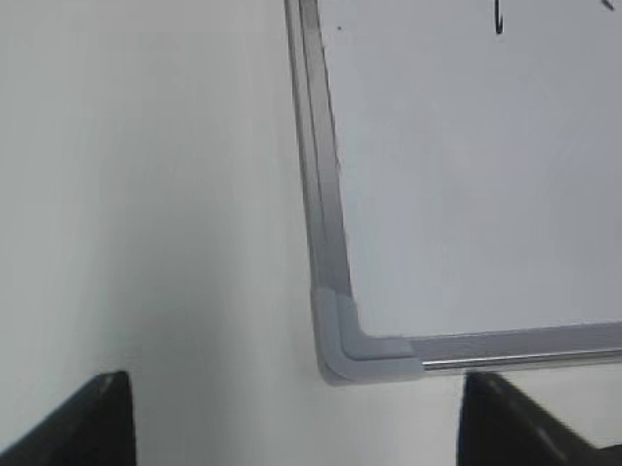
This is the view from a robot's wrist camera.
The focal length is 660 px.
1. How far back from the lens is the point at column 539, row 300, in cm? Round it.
Approximately 33 centimeters.
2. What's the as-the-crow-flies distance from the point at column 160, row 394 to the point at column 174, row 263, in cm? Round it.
Approximately 7 centimeters.
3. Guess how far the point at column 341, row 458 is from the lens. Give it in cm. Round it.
Approximately 30 centimeters.
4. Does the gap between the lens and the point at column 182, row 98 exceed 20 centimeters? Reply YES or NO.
YES.
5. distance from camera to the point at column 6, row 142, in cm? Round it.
Approximately 36 centimeters.
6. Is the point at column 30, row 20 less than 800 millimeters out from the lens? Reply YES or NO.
YES.
